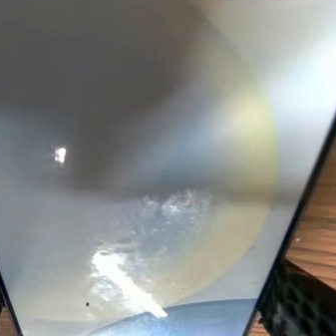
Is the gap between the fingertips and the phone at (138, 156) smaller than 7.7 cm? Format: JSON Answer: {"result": true}
